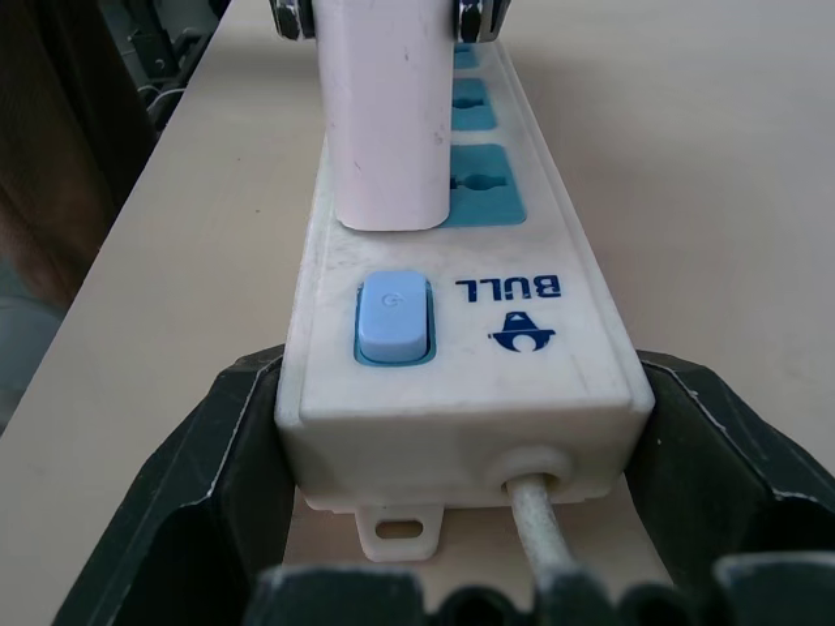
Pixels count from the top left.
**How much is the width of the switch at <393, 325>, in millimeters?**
roughly 11 mm

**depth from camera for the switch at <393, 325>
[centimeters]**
roughly 8.0 cm

